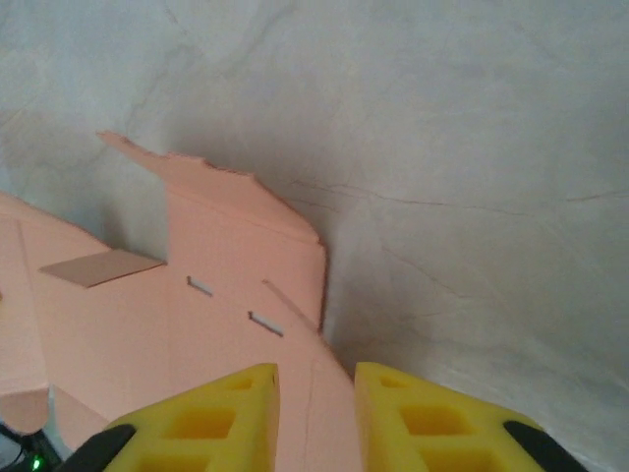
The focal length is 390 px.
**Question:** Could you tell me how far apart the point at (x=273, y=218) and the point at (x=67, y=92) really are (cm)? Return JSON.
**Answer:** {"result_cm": 18.8}

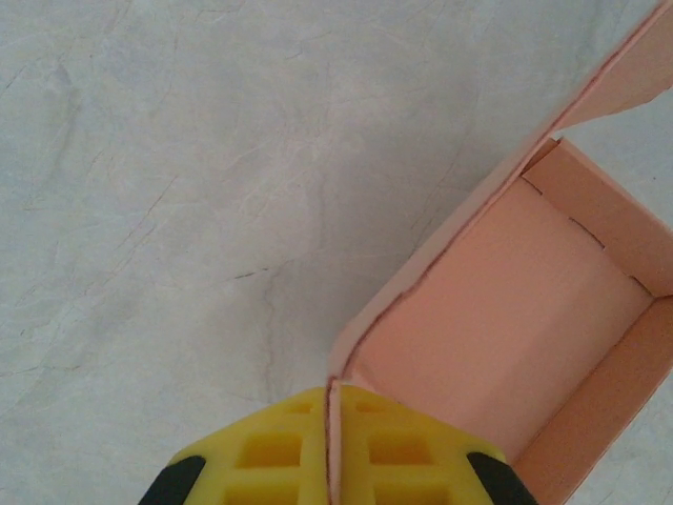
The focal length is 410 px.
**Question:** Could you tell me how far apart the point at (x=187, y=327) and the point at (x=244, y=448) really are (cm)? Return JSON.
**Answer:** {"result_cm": 15.1}

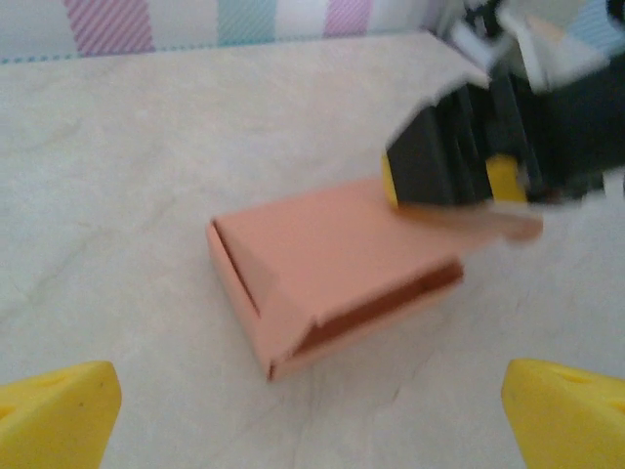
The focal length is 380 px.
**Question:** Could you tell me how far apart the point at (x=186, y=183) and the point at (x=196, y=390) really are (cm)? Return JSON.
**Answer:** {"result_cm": 18.0}

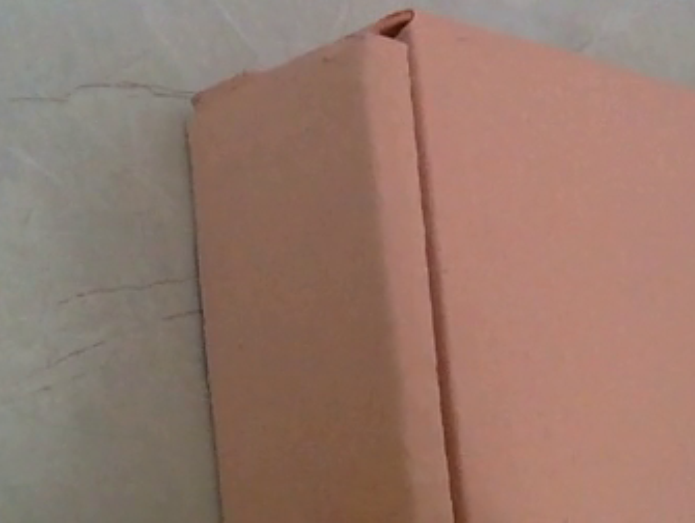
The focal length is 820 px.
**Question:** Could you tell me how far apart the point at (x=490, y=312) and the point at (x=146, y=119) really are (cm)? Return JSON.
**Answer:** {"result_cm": 5.4}

